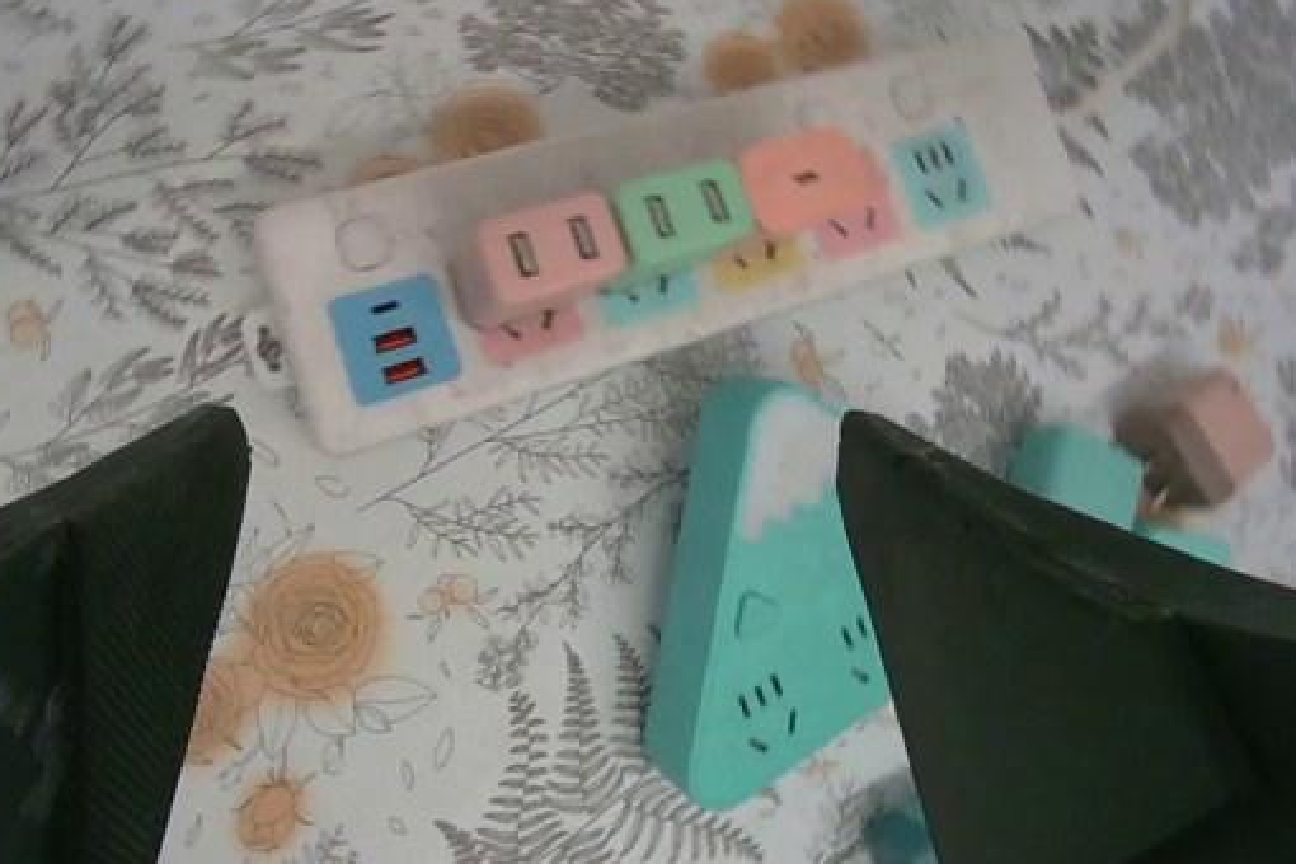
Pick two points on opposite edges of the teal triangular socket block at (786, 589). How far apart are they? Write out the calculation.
True size ≈ 12.7 cm
Edge pixels: (750, 795), (821, 400)
Apparent size = √((821 - 750)² + (795 - 400)²) = 401 px
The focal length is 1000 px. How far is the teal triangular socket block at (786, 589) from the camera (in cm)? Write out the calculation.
Distance from the camera = focal length · true size / apparent size = 1000 · 12.7 / 401 = 31.7 cm
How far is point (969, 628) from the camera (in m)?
0.099
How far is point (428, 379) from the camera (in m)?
0.305
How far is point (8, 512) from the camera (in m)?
0.101
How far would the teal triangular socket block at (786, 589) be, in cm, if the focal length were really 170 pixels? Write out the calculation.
Distance from the camera = focal length · true size / apparent size = 170 · 12.7 / 401 = 5.4 cm
